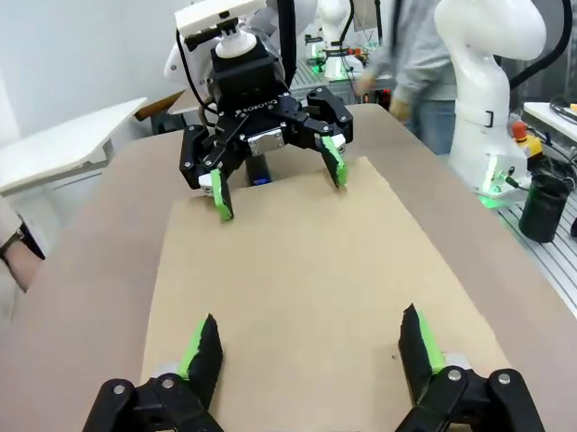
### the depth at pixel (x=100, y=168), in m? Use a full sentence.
The distance from the camera to pixel (x=100, y=168) is 0.987 meters.

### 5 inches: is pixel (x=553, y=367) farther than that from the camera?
yes

